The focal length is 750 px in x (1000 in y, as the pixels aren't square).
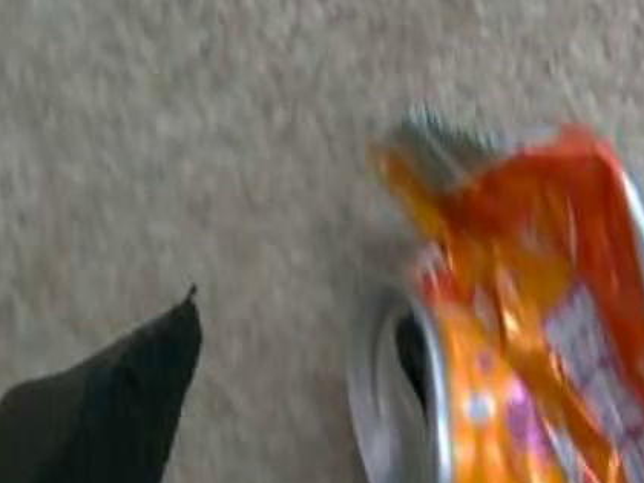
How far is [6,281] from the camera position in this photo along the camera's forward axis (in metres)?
0.146

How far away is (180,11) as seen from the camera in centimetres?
16.5

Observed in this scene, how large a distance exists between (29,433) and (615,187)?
0.303 ft

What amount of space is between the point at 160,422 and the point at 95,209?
0.167ft

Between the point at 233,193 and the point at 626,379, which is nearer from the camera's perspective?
the point at 626,379

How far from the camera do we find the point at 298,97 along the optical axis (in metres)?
0.166

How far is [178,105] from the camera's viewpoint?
0.160 meters

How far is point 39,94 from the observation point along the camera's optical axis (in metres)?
0.155

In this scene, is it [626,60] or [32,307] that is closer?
[32,307]

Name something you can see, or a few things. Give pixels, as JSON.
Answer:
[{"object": "orange wrapper", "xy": [561, 456]}]

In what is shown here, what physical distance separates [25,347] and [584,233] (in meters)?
0.102

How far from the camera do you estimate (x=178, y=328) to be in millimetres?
118

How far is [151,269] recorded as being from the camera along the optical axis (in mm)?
151

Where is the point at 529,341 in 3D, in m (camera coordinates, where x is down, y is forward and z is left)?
(0.013, 0.125, -0.036)

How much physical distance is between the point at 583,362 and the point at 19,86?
11.3 cm

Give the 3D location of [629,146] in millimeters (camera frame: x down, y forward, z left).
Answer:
(-19, 182, -78)

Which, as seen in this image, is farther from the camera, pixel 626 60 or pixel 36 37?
pixel 626 60

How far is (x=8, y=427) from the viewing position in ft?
0.298
